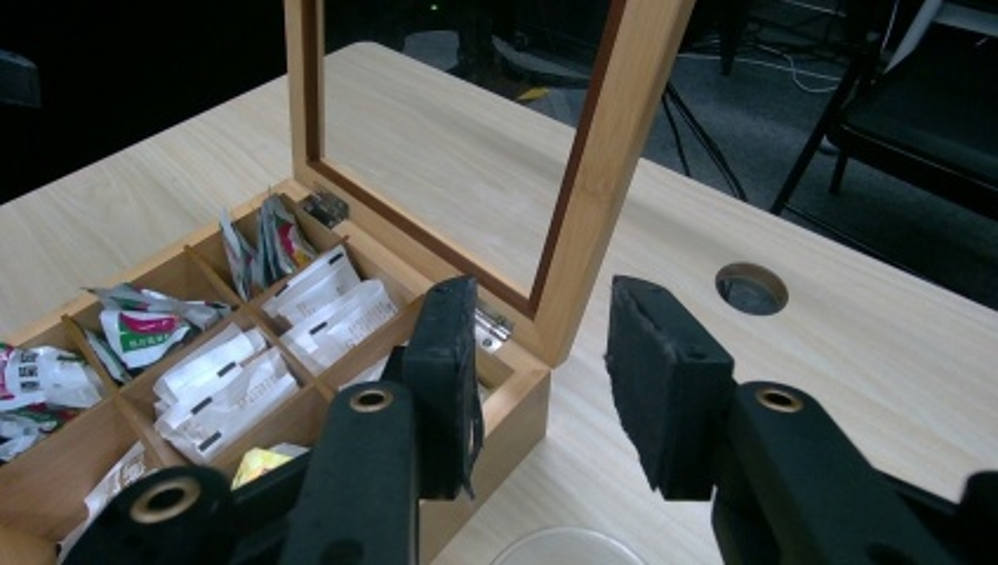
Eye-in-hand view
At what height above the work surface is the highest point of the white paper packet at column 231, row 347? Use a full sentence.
Measured up from the work surface, the highest point of the white paper packet at column 231, row 347 is at 67 mm.
